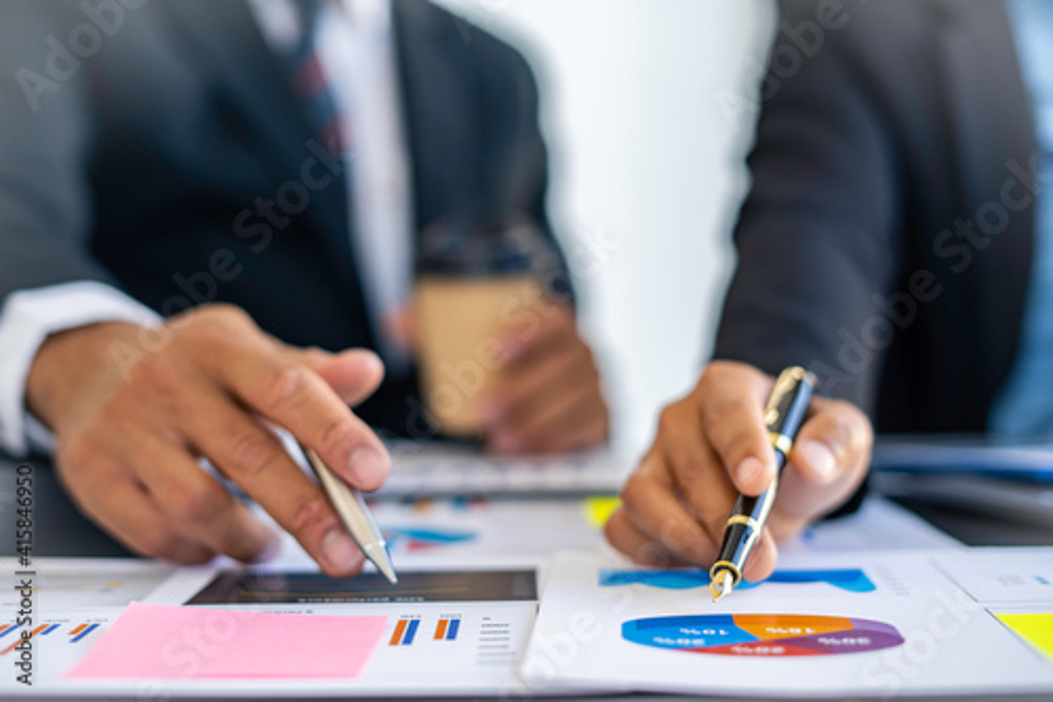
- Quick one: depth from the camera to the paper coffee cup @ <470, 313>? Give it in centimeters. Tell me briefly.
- Roughly 56.0 cm from the viewpoint.
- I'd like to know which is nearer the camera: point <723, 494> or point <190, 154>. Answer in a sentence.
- Point <723, 494> is closer to the camera.
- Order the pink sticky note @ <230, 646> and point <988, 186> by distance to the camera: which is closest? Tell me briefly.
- The pink sticky note @ <230, 646>, I think.
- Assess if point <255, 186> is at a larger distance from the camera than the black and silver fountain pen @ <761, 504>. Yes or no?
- Yes
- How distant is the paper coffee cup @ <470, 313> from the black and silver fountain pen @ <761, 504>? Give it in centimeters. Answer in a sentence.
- They're about 22.8 cm apart.
